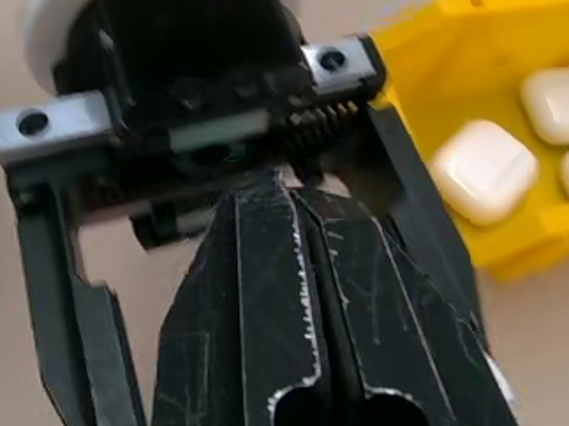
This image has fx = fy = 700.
**Question:** Which is closest to the camera between the spot at (309,111) and the spot at (319,361)?
[a] the spot at (319,361)
[b] the spot at (309,111)
**Answer:** [a]

**Question:** distance camera the spot at (113,328)
[a] 19.7 centimeters
[b] 4.2 centimeters
[c] 11.8 centimeters
[d] 7.1 centimeters
**Answer:** [c]

**Question:** Which object has the greater depth, the spot at (247,125) or the spot at (178,203)?
[a] the spot at (247,125)
[b] the spot at (178,203)
**Answer:** [b]

**Question:** Depth reading at the spot at (103,2)?
[a] 12.5 centimeters
[b] 6.2 centimeters
[c] 25.0 centimeters
**Answer:** [a]

**Question:** Is the spot at (96,113) less than 30 centimeters from the camera?
[a] Yes
[b] No
**Answer:** [a]

**Question:** Find the distance between the spot at (103,2) and the spot at (96,113).
**Answer:** 2.1 centimeters

